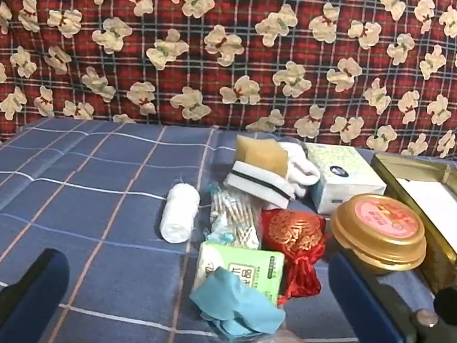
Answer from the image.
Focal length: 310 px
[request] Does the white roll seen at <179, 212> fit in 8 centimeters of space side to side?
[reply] Yes.
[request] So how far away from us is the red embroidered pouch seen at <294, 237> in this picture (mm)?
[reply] 294 millimeters.
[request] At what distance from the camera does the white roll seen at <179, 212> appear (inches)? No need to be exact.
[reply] 13 inches.
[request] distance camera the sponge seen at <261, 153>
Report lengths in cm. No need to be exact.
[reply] 37 centimeters.
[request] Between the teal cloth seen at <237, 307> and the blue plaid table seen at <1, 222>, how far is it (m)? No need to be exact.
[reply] 0.27 meters.
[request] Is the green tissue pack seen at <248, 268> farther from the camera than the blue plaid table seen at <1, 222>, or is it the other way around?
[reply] The blue plaid table.
